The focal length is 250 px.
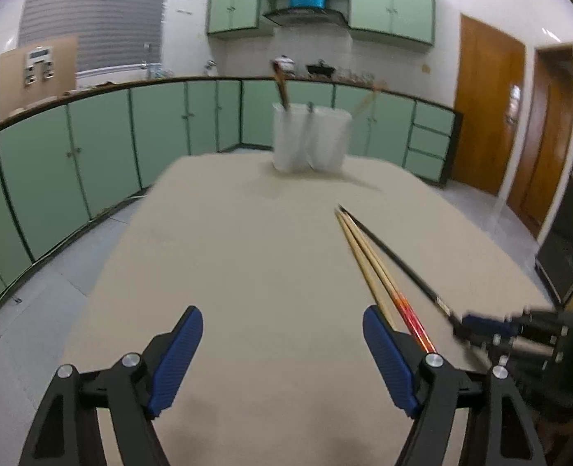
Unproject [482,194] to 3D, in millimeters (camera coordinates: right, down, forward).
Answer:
(2211, -471, 2218)

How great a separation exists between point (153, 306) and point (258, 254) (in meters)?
0.119

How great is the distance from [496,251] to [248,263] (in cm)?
38.3

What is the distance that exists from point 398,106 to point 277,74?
6.569ft

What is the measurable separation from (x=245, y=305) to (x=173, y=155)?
1.765 meters

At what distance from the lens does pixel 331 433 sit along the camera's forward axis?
117mm

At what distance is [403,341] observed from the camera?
82 millimetres

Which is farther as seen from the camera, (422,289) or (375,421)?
(422,289)

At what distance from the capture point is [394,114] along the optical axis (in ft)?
6.280

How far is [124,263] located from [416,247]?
0.345m

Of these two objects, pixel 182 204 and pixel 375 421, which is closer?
pixel 375 421

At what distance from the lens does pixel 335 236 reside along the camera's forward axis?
0.301 metres

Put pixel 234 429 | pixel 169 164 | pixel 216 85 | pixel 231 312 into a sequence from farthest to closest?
pixel 216 85 → pixel 169 164 → pixel 231 312 → pixel 234 429

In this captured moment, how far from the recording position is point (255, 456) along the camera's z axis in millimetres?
102

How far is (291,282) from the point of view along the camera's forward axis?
23.1 cm

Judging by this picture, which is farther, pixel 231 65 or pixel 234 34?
pixel 231 65

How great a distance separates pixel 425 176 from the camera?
208.2 centimetres

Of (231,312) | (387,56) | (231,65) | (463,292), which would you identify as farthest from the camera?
(231,65)

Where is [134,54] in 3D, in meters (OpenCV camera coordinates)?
(-1.252, -1.519, 1.430)

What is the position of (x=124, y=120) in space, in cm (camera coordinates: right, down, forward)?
(-94.5, -68.0, 116.6)

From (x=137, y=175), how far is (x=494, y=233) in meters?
2.570

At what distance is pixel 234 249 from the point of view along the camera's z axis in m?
0.267

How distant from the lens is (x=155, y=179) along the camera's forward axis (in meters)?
1.562
